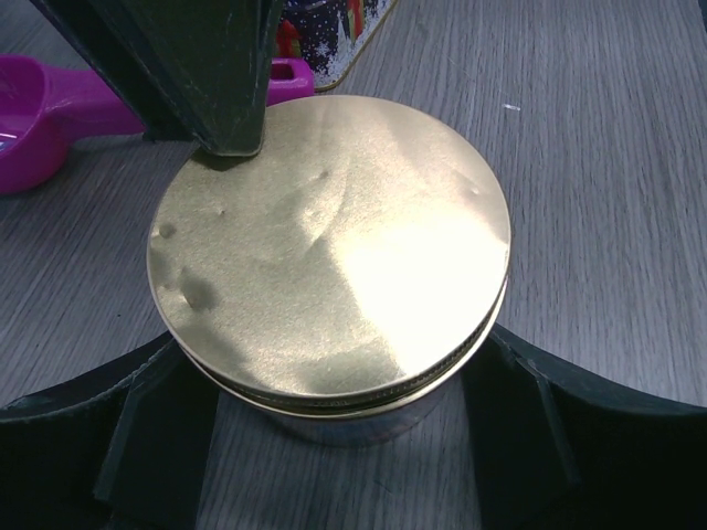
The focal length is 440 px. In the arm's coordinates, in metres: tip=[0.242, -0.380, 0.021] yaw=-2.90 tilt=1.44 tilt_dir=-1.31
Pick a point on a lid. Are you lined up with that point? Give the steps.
Lid: pixel (325, 267)
Where the gripper would land if it went straight down: (344, 320)
Gap right in the picture: about 0.003 m
Gap up in the picture: about -0.016 m (measured in the arm's xy plane; from this camera angle, the point appears above the landing spot)
Picture right, in the arm's axes = (cos(yaw), sin(yaw)) = (cos(-2.90), sin(-2.90)) = (-0.971, -0.239)
Picture up, in the arm's axes = (-sin(yaw), cos(yaw)) = (0.239, -0.971)
Move = gap right * picture right + gap up * picture up = 0.003 * (-0.971, -0.239) + (-0.016) * (0.239, -0.971) = (-0.007, 0.015) m
Goal = tip + move = (0.242, -0.380) + (-0.007, 0.015) = (0.235, -0.365) m
Length of the move = sqrt((-0.007)^2 + 0.015^2) = 0.017 m
Lined up (within 0.02 m)? 0.017 < 0.02, so yes
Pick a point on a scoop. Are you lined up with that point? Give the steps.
Scoop: pixel (52, 107)
Where the gripper would land if it went straight down: (344, 320)
Gap right in the picture: about -0.116 m
Gap up in the picture: about 0.084 m
Picture right, in the arm's axes = (cos(yaw), sin(yaw)) = (cos(-2.90), sin(-2.90)) = (-0.971, -0.239)
Picture up, in the arm's axes = (-sin(yaw), cos(yaw)) = (0.239, -0.971)
Move = gap right * picture right + gap up * picture up = -0.116 * (-0.971, -0.239) + 0.084 * (0.239, -0.971) = (0.133, -0.054) m
Goal = tip + move = (0.242, -0.380) + (0.133, -0.054) = (0.375, -0.434) m
Length of the move = sqrt(0.133^2 + (-0.054)^2) = 0.144 m
Lined up (within 0.02 m)? 0.144 >= 0.02, so no
